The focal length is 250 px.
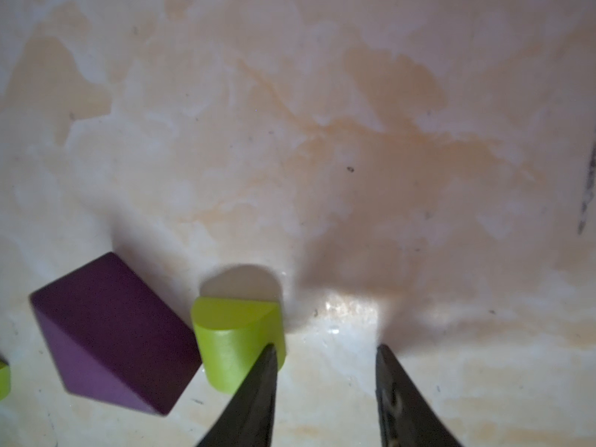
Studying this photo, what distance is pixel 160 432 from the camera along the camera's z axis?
14.9 centimetres

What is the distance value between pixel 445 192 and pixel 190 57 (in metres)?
0.086

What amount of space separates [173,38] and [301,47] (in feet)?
0.128

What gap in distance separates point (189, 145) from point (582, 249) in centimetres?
12.7

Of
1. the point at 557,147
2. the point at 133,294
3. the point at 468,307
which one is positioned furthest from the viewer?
the point at 133,294

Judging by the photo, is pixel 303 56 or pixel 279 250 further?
pixel 279 250

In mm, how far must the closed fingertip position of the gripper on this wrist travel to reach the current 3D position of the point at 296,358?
16

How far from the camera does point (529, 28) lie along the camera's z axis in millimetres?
55

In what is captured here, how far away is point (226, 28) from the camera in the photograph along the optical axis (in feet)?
0.239

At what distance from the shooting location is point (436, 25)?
0.060 meters

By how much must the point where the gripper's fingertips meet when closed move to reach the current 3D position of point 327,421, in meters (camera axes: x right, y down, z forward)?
(0.005, 0.036, 0.021)

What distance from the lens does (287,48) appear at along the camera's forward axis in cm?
7.0

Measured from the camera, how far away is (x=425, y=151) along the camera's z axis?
7.0 centimetres

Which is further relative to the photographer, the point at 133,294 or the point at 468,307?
the point at 133,294

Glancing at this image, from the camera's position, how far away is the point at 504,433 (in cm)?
9.5

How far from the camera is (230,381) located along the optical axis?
0.094m

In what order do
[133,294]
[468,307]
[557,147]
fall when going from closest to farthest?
[557,147]
[468,307]
[133,294]

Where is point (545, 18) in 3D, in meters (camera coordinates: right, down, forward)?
(0.059, -0.046, 0.054)

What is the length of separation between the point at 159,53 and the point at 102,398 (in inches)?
4.29

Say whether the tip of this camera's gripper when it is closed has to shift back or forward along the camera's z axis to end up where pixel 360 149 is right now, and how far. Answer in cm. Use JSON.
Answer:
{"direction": "back", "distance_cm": 2.1}

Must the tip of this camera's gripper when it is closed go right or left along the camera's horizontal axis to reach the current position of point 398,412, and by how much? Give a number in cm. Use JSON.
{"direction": "right", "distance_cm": 2.0}

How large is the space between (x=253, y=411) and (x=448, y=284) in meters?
0.070

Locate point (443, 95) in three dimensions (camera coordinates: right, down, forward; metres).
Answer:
(0.040, -0.032, 0.064)

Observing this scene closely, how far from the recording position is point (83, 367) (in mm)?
90

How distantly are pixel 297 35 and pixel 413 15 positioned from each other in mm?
31

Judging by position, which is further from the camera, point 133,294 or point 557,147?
point 133,294

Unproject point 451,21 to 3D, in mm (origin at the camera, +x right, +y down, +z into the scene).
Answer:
(39, -47, 59)
